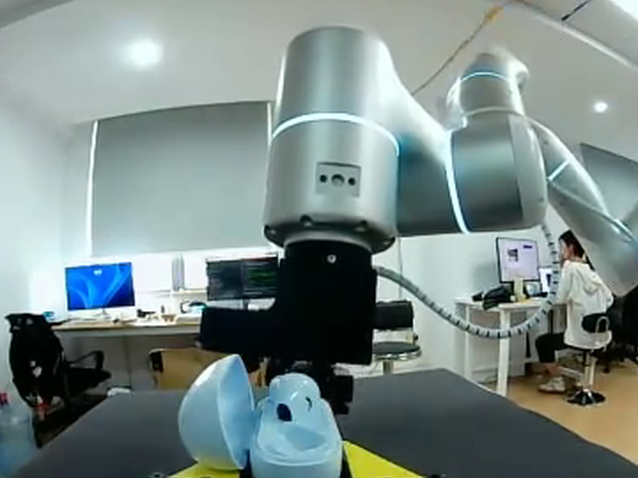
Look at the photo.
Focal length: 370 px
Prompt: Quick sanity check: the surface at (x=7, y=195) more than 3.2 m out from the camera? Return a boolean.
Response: False

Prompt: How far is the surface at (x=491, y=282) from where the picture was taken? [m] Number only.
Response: 2.84

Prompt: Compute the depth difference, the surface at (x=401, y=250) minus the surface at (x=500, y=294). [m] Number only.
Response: 0.56

